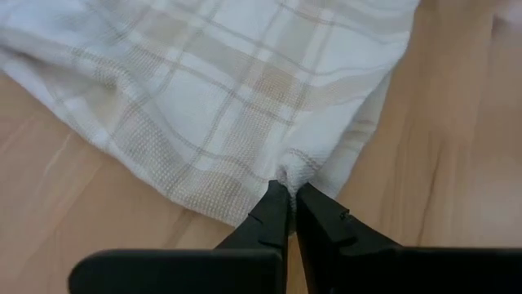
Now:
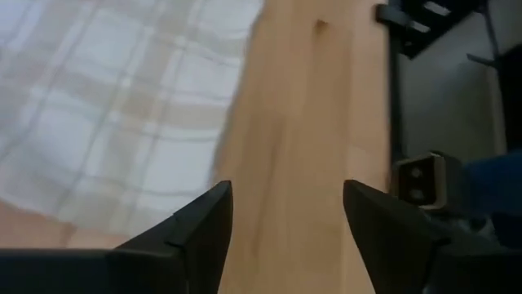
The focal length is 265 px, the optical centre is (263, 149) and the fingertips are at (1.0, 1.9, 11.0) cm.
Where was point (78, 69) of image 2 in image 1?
[215, 34]
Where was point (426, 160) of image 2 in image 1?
out of view
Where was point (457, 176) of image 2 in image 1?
out of view
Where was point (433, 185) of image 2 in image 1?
out of view
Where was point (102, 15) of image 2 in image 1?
out of view
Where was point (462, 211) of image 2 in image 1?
out of view
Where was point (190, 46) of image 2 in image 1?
[338, 21]
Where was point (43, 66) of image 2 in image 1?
[182, 27]
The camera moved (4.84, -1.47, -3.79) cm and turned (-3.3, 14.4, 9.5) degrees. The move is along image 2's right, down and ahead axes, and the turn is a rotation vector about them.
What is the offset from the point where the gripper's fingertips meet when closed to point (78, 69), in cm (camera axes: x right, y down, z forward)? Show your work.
In image 1: (215, 34)
Lens distortion: small
Corrected for the turn = (215, 34) rotated by (3.3, -14.4, -9.5) degrees = (116, 20)
Disparity in y = 20 - 69 = -49 px
Pixels from centre = 20 - 149 = -129 px
Depth = (focal length * move down - pixels from centre * move ahead) / disparity = (265 * (-1.47) - (-129) * (-3.79)) / (-49) = (-389.55 - 488.91) / (-49) = -878.46 / (-49) = 17.9 cm
Right of the camera = (x - centre x) * depth / focal length = (78 - 263) * 17.9 / 265 = -12.5 cm
Down from the camera = (y - centre y) * depth / focal length = (69 - 149) * 17.9 / 265 = -5.4 cm
Offset = (right, down, depth) - fingertips = (-12.5, -5.4, 17.9) - (1.0, 1.9, 11.0) = (-13.5, -7.3, 6.9) cm
If I closed now, would that point be between the fingertips? no
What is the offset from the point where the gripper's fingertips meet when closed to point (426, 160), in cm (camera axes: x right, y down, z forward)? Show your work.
In image 1: out of view, so can't triangulate
Depth ~ 20.5 cm
Right of the camera ~ 12.8 cm
Down from the camera ~ 0.9 cm
Offset = (right, down, depth) - fingertips = (12.8, 0.9, 20.5) - (1.0, 1.9, 11.0) = (11.8, -1.0, 9.5) cm
If I closed now, would that point be between the fingertips? no
